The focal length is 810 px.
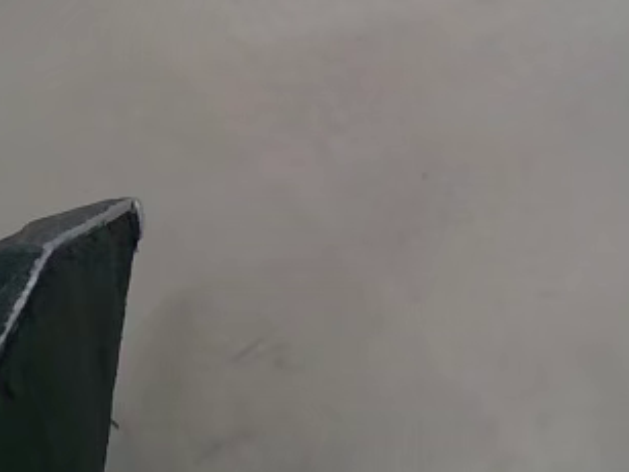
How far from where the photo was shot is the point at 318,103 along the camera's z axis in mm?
156

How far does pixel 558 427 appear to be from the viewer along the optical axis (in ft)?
0.451

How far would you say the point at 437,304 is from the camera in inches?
5.65

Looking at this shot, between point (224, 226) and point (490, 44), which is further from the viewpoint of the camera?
point (490, 44)

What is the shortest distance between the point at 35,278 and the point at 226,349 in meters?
0.061

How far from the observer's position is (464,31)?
0.564ft

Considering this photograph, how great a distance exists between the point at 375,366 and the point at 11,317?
0.256 feet

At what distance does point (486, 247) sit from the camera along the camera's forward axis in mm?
150

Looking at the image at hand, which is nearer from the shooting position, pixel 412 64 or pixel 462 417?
pixel 462 417

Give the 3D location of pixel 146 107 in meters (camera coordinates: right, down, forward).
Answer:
(-0.030, -0.023, 0.147)

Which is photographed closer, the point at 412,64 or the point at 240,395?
the point at 240,395

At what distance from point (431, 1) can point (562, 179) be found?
0.160ft

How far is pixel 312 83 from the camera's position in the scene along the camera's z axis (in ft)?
0.516

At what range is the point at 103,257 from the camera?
96 mm

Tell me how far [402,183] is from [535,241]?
28 mm

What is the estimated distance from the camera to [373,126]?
15.6 cm

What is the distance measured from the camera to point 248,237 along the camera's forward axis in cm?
14.1

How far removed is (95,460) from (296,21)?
3.96 inches

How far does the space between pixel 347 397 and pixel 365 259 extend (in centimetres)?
2.4

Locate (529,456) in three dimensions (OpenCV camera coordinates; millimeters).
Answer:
(35, 36, 135)

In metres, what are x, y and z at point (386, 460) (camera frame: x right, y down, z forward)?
(0.012, 0.035, 0.131)
